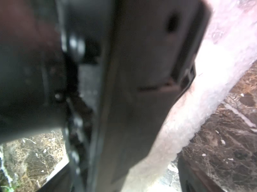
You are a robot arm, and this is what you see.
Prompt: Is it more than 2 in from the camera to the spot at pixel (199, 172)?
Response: Yes.

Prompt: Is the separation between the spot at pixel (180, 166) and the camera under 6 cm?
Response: No.

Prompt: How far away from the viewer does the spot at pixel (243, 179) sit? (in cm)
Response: Roughly 12.1 cm from the viewpoint.

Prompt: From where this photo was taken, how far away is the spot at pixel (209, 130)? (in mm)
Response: Maybe 142 mm.

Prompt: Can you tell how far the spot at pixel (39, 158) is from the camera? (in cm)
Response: 23.7 cm, roughly.

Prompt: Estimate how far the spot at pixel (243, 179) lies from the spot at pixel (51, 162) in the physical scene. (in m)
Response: Just about 0.314 m.

